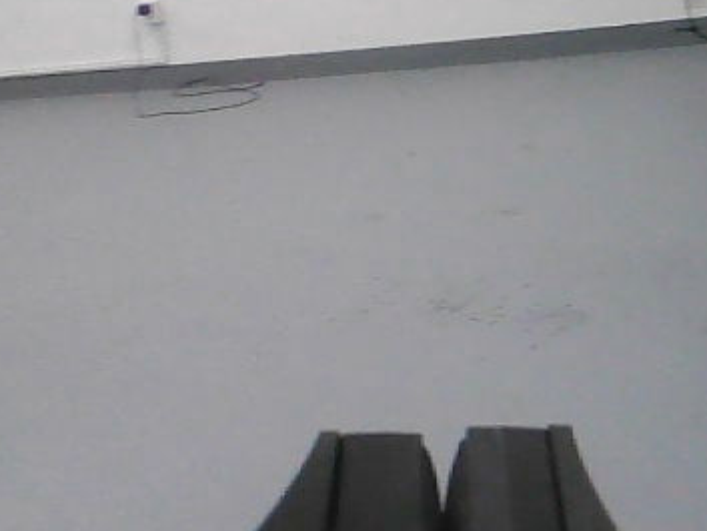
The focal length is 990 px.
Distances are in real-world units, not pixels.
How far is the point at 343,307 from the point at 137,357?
0.419 m

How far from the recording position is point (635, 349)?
5.752 ft

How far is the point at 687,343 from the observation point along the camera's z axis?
1739 millimetres

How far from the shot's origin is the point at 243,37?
3608 mm

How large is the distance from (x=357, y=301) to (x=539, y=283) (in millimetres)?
382

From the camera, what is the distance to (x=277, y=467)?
5.282 feet

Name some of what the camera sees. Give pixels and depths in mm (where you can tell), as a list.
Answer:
- wall socket [149, 11]: 3620 mm
- loose cable [201, 89]
- grey skirting strip [427, 55]: 3508 mm

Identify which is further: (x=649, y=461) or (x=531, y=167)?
(x=531, y=167)

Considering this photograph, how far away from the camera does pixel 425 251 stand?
2.232 m

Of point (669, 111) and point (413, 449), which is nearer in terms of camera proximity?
point (413, 449)

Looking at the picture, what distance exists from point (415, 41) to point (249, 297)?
5.412 feet

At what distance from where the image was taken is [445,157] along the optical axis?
2.743m

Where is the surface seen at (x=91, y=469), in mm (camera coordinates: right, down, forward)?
(-434, 340, 1708)

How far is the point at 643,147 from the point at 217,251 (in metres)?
1.148

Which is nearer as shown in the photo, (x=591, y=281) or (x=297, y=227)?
(x=591, y=281)

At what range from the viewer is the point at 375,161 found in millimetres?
2794

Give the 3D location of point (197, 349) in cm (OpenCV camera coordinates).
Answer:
(-30.9, 16.7, 200.9)

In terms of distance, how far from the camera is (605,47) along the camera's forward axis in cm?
338.3
